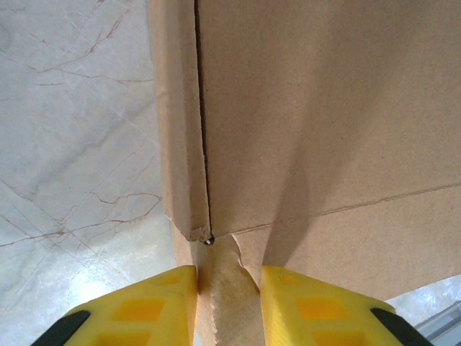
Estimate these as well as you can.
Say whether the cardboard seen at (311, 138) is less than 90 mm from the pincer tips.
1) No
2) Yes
2)
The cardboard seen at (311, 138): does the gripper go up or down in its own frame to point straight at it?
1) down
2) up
2)
